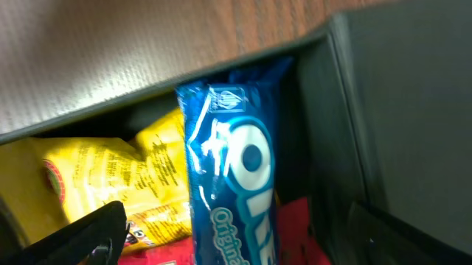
> Numbering the items starting from the image's right edge, which gets number 1, the blue packet at (226, 101) or the yellow snack packet at (104, 170)?
The blue packet.
> Rotate this image 180 degrees: would the yellow snack packet at (104, 170) then appear higher than the blue packet at (226, 101)?
Yes.
> If the gripper ignored the item closer to the image's bottom edge, which of the yellow snack packet at (104, 170) or the blue packet at (226, 101) would it pick?
The blue packet.
